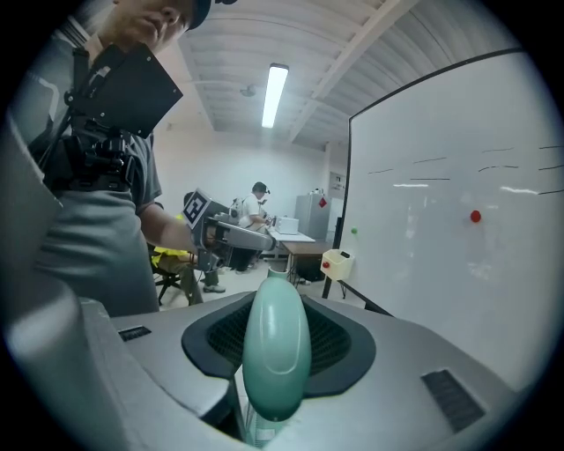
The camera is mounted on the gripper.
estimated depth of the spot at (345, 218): 0.7 metres
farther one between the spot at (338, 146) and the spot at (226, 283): the spot at (338, 146)
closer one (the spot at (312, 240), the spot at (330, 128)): the spot at (312, 240)
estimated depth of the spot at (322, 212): 3.0 metres
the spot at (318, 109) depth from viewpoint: 2.2 metres
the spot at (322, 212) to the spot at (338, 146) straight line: 2.3 metres
